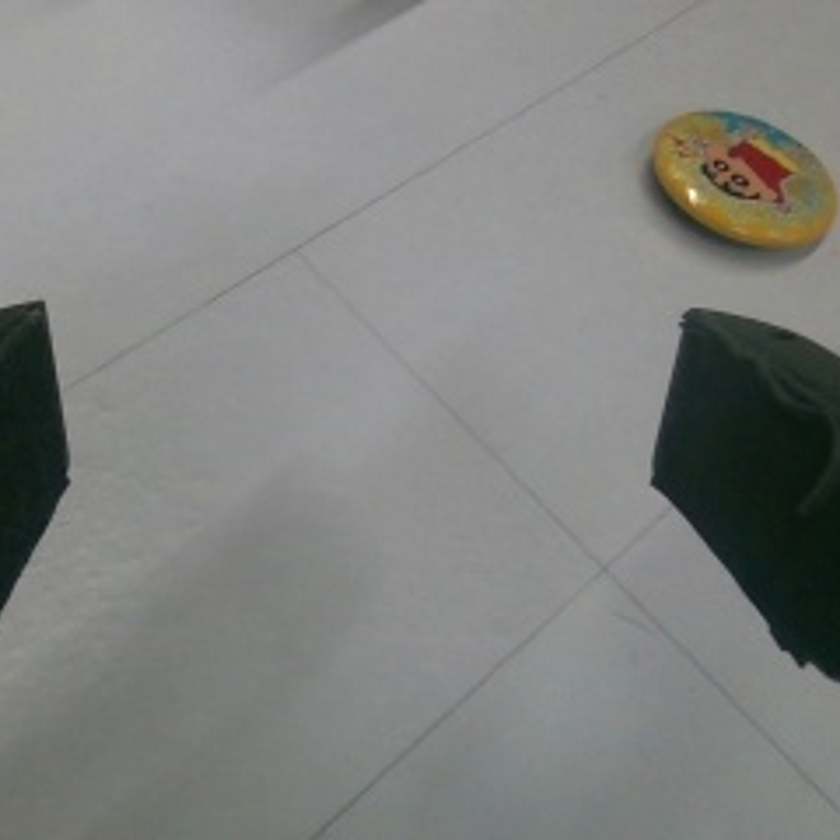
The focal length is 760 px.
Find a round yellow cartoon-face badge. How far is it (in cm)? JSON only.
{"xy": [740, 176], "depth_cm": 17.4}
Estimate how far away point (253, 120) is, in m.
0.189
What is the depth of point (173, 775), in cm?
12.1
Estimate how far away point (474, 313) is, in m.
0.165
